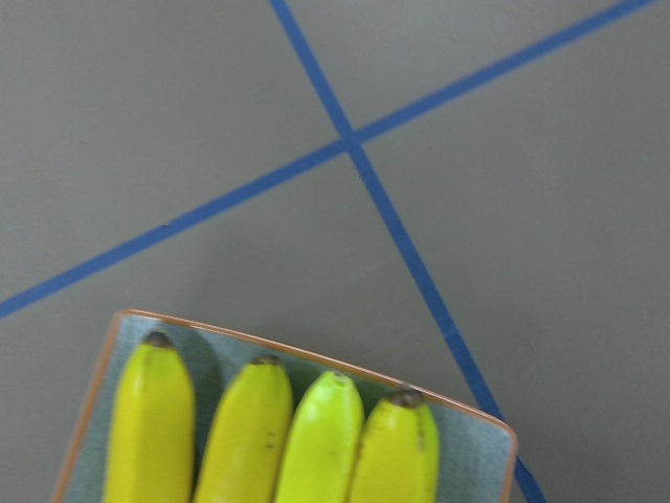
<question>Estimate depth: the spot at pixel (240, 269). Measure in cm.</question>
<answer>31.7 centimetres</answer>
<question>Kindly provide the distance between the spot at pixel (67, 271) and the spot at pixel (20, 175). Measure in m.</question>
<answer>0.079 metres</answer>
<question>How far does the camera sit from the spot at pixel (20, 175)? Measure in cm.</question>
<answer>33.7 centimetres</answer>
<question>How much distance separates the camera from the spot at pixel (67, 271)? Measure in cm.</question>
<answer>32.4 centimetres</answer>
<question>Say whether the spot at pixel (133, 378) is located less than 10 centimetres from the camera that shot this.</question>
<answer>no</answer>
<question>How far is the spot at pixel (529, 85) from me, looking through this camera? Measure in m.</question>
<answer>0.324 metres</answer>
